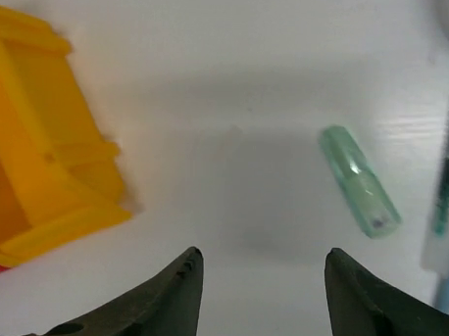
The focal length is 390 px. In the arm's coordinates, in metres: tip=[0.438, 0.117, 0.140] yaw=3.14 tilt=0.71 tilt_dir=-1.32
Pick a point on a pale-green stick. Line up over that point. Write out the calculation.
Pale-green stick: pixel (360, 181)
Spot straight below the gripper: (305, 195)
Offset right in the image ≈ 0.039 m
Offset up in the image ≈ 0.012 m
Image right, in the arm's axes = (cos(yaw), sin(yaw)) = (cos(3.14), sin(3.14)) = (-1.000, 0.002)
Image up, in the arm's axes = (-sin(yaw), cos(yaw)) = (-0.002, -1.000)
Move = offset right × image right + offset up × image up = 0.039 × (-1.000, 0.002) + 0.012 × (-0.002, -1.000) = (-0.039, -0.012) m
New position = tip + move = (0.438, 0.117) + (-0.039, -0.012) = (0.399, 0.105) m
Distance to move = √((-0.039)² + (-0.012)²) = 0.041 m
Lined up to begin with (within 0.02 m)? 0.041 ≥ 0.02, so no
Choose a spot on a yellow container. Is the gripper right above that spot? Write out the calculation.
Yellow container: pixel (9, 154)
Spot straight below the gripper: (305, 195)
Offset right in the image ≈ -0.255 m
Offset up in the image ≈ 0.032 m
Image right, in the arm's axes = (cos(yaw), sin(yaw)) = (cos(3.14), sin(3.14)) = (-1.000, 0.002)
Image up, in the arm's axes = (-sin(yaw), cos(yaw)) = (-0.002, -1.000)
Move = offset right × image right + offset up × image up = -0.255 × (-1.000, 0.002) + 0.032 × (-0.002, -1.000) = (0.255, -0.033) m
New position = tip + move = (0.438, 0.117) + (0.255, -0.033) = (0.693, 0.084) m
Distance to move = √(0.255² + (-0.033)²) = 0.257 m
Lined up (within 0.02 m)? 0.257 ≥ 0.02, so no
